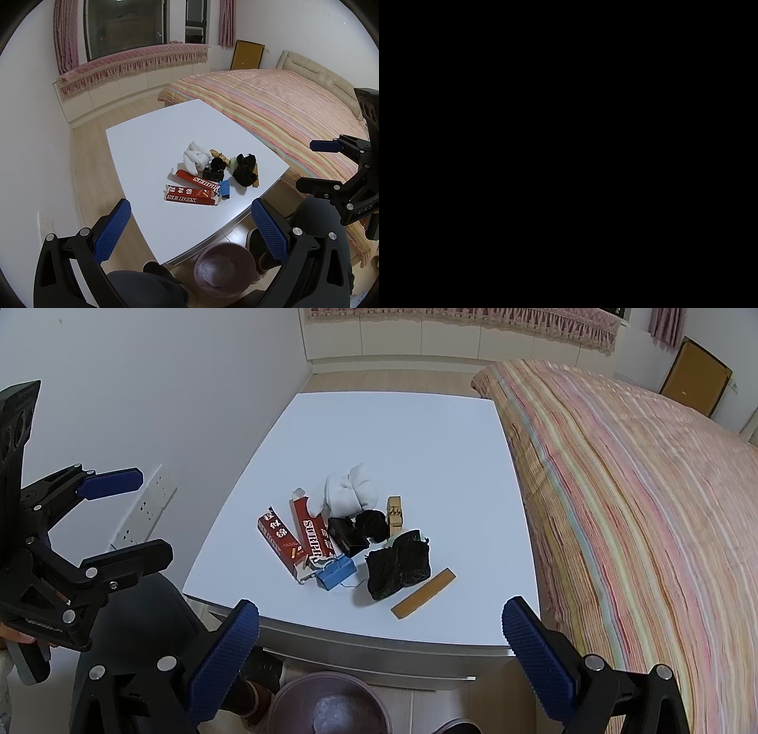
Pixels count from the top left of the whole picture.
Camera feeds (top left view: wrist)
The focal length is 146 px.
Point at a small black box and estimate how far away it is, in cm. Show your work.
Pixel: (213, 175)
Opposite edges: (202, 172), (223, 177)
Apparent size = sqrt((223 - 202)^2 + (177 - 172)^2) = 22 px
Physical size ≈ 4.1 cm
Distance from the camera = focal length * physical size / apparent size = 146 * 4.1 / 22 = 27.2 cm
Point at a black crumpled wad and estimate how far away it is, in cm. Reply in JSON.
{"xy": [245, 174], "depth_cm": 25.7}
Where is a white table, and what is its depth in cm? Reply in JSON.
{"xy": [147, 147], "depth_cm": 33.4}
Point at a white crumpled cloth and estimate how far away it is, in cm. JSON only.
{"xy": [195, 160], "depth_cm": 27.3}
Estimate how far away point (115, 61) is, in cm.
106.2
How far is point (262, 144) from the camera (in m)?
0.350
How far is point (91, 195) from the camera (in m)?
0.739
